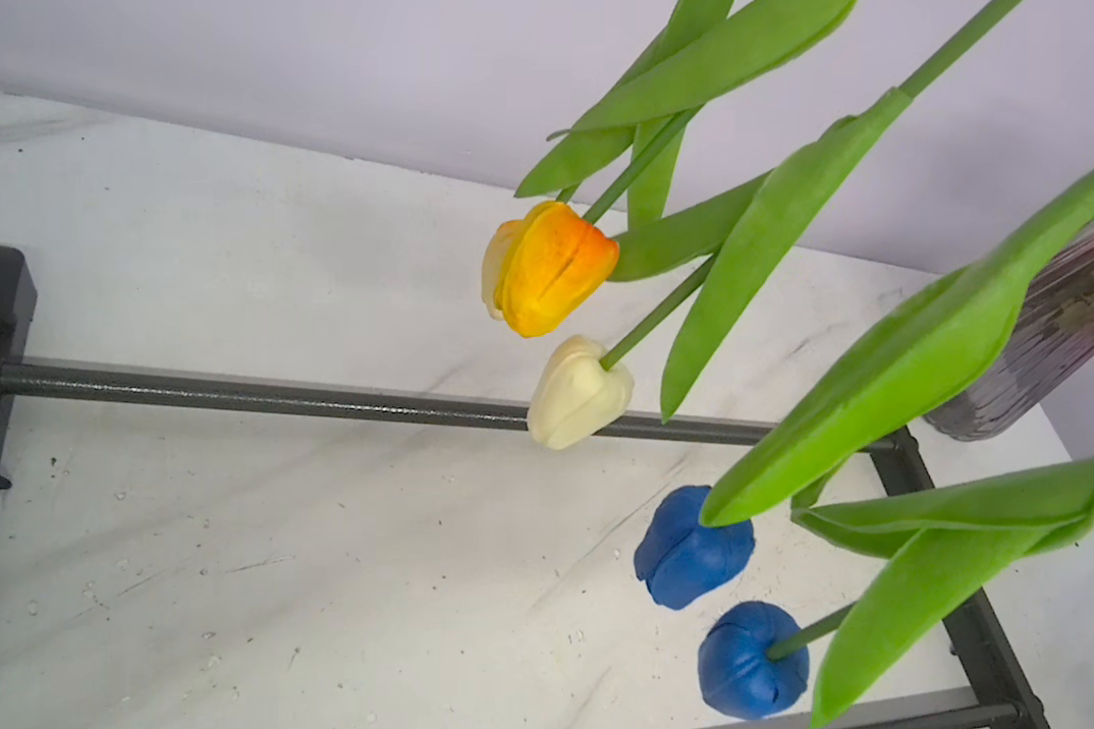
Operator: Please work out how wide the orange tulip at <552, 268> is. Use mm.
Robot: The estimated width of the orange tulip at <552, 268> is 38 millimetres.
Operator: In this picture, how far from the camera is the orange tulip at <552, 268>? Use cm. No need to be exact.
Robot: The orange tulip at <552, 268> lies at roughly 22 centimetres from the camera.
